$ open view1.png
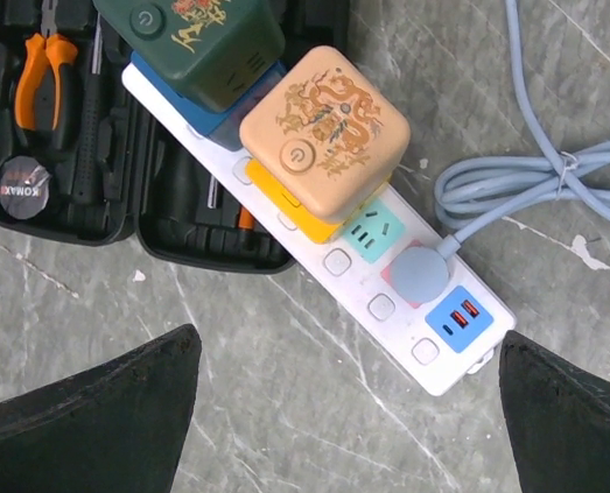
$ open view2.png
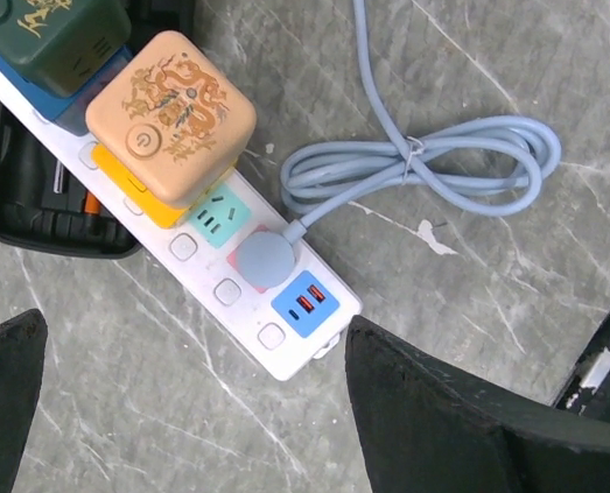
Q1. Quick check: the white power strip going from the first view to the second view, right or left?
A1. left

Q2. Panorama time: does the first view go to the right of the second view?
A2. no

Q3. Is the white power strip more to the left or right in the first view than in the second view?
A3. right

